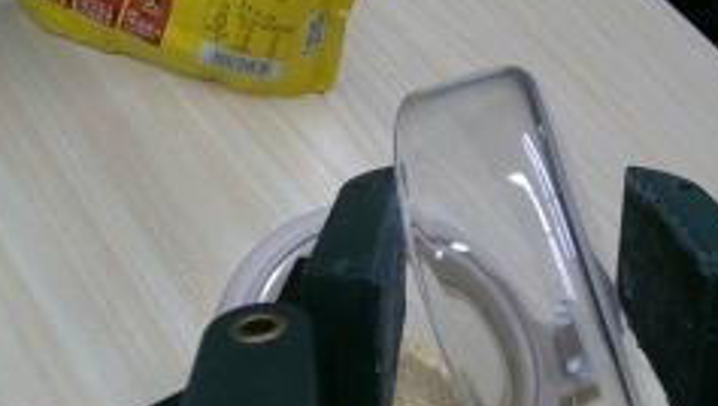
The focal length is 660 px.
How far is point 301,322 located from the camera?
7.2cm

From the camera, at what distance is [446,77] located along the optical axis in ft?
1.165

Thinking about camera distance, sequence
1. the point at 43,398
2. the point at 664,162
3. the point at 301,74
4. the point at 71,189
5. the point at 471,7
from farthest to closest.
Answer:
the point at 471,7 → the point at 664,162 → the point at 301,74 → the point at 71,189 → the point at 43,398

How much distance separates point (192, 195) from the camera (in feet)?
0.871

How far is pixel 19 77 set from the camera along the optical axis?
0.898 ft

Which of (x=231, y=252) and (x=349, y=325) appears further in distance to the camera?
(x=231, y=252)

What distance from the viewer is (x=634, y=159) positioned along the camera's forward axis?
14.49 inches

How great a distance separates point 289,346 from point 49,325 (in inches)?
7.09

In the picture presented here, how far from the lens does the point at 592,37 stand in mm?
432

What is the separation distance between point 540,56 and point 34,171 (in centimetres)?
28.2

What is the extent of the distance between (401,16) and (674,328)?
322 millimetres

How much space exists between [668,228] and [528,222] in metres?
0.019

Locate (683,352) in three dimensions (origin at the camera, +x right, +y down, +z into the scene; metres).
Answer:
(0.040, 0.018, 0.076)

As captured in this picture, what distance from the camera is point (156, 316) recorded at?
23.4 centimetres

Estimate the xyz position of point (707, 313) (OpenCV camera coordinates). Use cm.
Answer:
(3.9, 1.3, 6.9)

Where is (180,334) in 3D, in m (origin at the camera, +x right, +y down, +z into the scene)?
(-0.058, 0.044, 0.232)

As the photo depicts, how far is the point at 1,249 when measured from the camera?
23.2cm

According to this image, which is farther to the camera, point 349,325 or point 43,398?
point 43,398

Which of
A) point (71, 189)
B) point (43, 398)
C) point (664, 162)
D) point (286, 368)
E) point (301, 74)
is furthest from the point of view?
point (664, 162)

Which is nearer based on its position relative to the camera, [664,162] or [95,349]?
[95,349]

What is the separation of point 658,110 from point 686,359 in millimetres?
376

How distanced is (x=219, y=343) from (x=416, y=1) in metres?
0.350

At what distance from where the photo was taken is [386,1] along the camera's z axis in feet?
1.241
